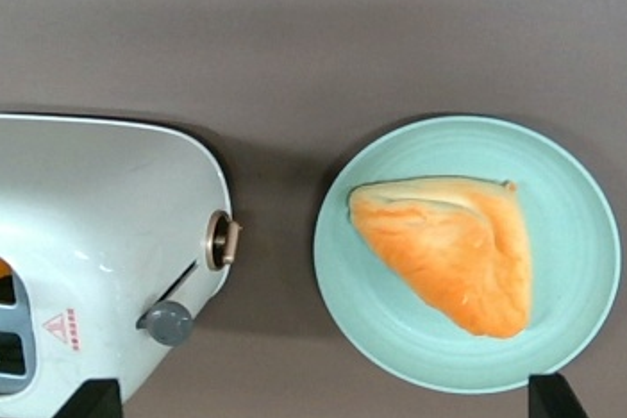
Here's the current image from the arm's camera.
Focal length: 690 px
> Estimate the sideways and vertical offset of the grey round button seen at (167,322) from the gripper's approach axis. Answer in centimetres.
left: 9.8 cm, down: 6.6 cm
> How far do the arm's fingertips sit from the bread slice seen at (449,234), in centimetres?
27.5 cm
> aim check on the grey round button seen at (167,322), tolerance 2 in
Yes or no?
no
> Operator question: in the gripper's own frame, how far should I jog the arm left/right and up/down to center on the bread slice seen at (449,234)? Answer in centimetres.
right: 5.4 cm, down: 4.1 cm
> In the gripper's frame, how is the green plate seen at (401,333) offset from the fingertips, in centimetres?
right: 2.6 cm, down: 12.9 cm, forward: 32.3 cm
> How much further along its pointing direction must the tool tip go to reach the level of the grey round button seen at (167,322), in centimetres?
18.8 cm
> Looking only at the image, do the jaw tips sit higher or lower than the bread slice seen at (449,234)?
lower
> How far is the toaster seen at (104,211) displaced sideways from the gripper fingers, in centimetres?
left: 13.1 cm
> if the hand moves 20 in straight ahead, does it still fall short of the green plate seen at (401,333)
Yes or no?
no
